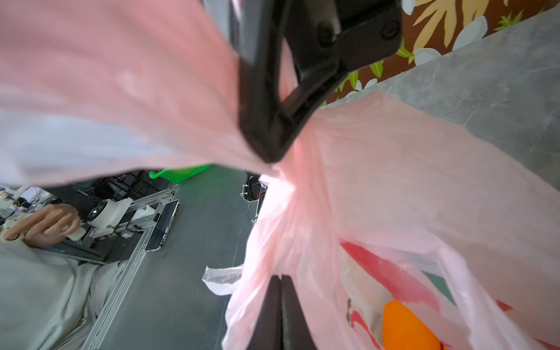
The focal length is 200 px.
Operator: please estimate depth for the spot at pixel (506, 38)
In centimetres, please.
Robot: Approximately 44.6 centimetres.
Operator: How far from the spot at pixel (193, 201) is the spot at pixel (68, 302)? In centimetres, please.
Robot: Approximately 52.8 centimetres.
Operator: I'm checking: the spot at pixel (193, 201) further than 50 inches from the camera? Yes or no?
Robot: No.
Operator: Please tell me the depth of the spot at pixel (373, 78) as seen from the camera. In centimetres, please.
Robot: Approximately 62.9 centimetres.
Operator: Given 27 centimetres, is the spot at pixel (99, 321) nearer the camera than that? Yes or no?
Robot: No.
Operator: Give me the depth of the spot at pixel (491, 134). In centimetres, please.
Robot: Approximately 34.0 centimetres.
